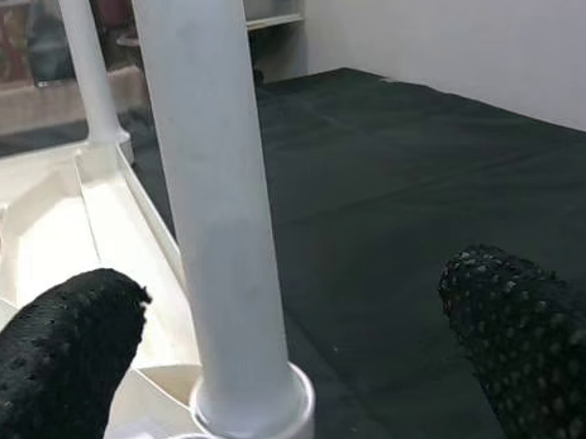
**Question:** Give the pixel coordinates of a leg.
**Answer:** (219, 189)

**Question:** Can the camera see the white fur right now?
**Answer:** No.

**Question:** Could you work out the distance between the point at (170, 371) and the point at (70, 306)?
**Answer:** 19.5 centimetres.

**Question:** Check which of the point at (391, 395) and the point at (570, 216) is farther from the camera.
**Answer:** The point at (570, 216).

